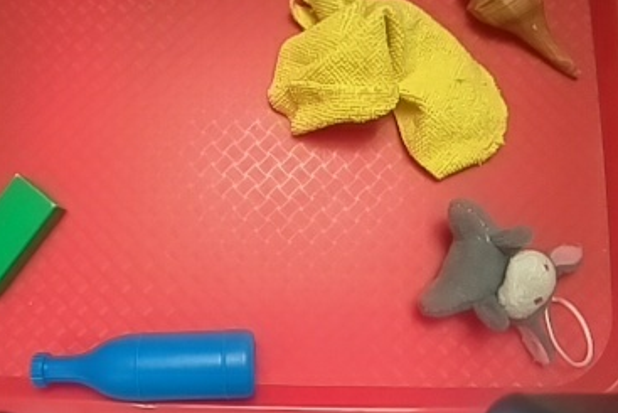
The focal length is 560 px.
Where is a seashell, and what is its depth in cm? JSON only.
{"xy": [519, 10], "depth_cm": 28.8}
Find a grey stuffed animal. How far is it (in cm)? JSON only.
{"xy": [497, 270], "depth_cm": 26.6}
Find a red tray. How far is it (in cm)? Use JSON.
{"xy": [140, 69], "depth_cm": 31.4}
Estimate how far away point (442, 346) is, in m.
0.293
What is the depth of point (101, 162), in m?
0.310
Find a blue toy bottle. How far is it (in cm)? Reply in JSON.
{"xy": [150, 366], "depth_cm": 26.9}
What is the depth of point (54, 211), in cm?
29.6
